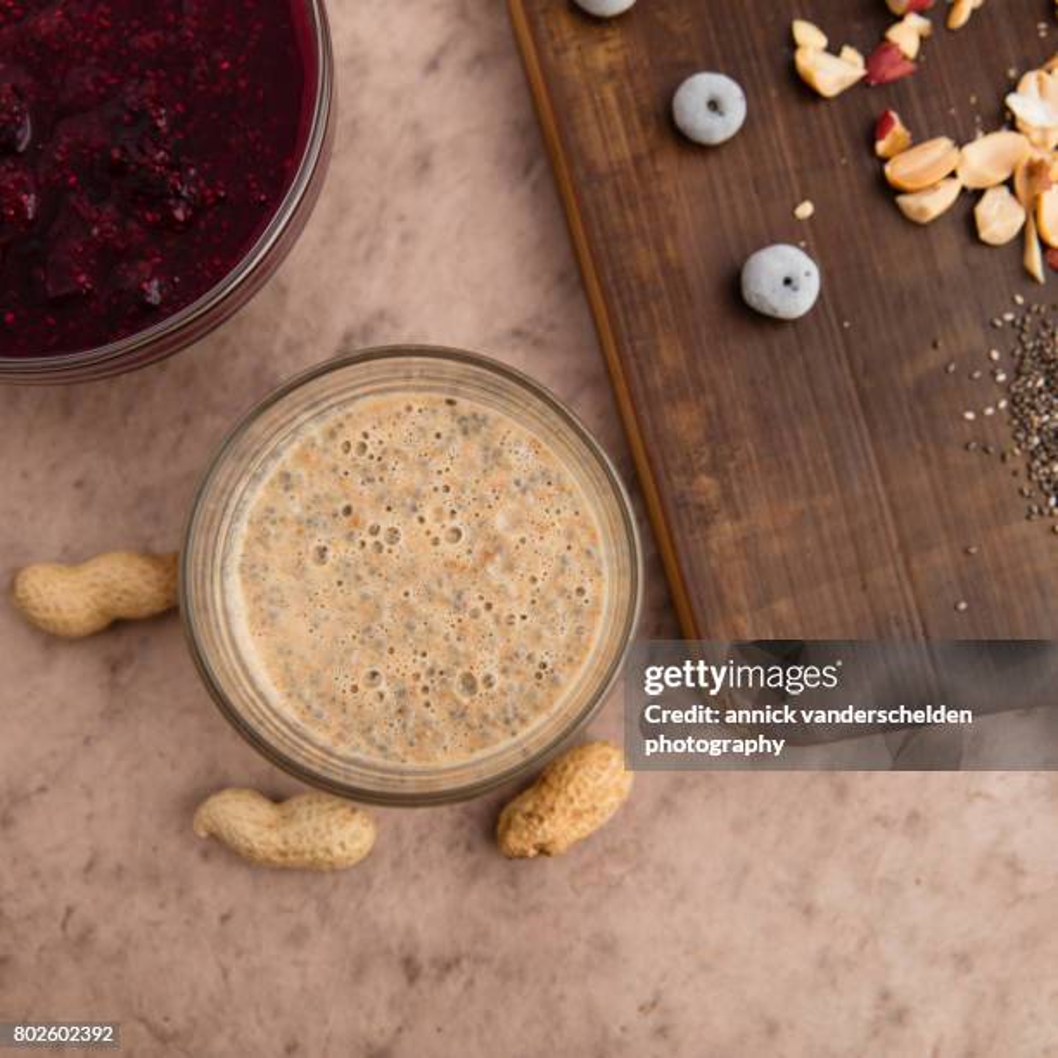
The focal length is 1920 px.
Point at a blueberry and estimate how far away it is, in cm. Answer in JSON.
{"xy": [780, 282], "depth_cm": 37.5}
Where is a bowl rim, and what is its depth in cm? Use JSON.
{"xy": [590, 699], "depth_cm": 35.9}
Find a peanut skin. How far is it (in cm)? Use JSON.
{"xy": [287, 828], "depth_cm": 38.4}
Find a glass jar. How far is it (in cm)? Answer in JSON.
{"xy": [222, 557], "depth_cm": 36.5}
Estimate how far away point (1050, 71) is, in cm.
38.6
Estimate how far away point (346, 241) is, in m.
0.394
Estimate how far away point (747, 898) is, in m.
0.399
